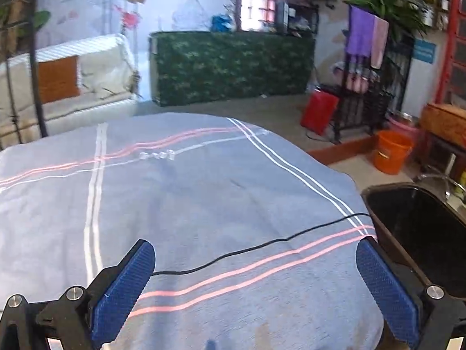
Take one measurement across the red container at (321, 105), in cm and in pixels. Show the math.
Actual size ~ 32.4 cm
Opposite edges: (310, 130), (327, 92)
Size in the image = sqrt((327 - 310)**2 + (130 - 92)**2) = 42 px
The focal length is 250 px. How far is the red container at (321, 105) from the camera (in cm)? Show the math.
Distance = focal length * actual size / size in the image = 250 * 32.4 / 42 = 192.9 cm
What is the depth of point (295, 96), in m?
2.885
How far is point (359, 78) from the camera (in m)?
1.615
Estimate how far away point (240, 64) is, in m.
2.462
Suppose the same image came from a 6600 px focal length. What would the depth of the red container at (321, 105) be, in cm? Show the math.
Distance = focal length * actual size / size in the image = 6600 * 32.4 / 42 = 5091.4 cm
